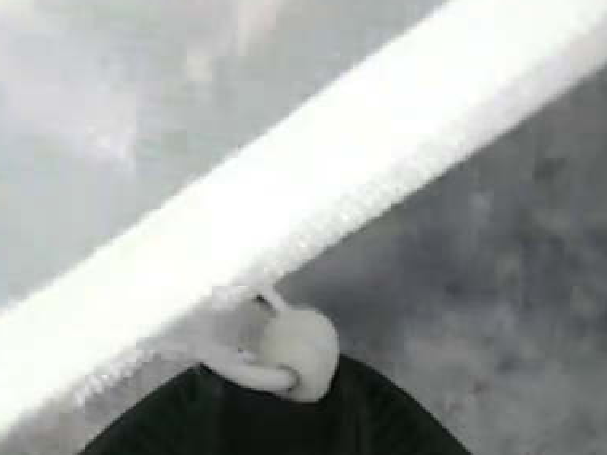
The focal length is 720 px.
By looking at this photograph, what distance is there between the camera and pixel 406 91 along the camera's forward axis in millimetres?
138

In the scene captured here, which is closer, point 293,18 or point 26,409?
point 293,18

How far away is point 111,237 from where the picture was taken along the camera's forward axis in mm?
152

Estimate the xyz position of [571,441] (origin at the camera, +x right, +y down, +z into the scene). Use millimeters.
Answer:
(56, 45, 148)

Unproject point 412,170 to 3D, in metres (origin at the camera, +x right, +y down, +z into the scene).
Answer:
(0.021, -0.011, 0.141)

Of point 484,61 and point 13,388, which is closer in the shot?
point 484,61

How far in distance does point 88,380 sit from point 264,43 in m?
0.081

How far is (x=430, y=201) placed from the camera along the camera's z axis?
0.466 feet

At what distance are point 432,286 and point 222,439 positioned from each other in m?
0.054

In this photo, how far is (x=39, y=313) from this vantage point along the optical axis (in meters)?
0.157

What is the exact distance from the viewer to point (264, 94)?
141 mm

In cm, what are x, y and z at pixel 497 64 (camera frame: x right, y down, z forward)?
(3.6, -3.0, 13.5)

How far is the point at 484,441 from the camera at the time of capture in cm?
15.0

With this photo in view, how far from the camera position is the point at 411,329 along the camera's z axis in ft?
0.484

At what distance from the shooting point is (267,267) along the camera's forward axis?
0.148 metres

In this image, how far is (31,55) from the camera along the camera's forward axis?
0.473 ft

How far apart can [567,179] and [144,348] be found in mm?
94

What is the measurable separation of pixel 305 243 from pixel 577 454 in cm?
7.2

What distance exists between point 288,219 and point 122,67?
0.043 m

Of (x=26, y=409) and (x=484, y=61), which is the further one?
(x=26, y=409)

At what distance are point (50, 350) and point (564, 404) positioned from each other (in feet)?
0.362
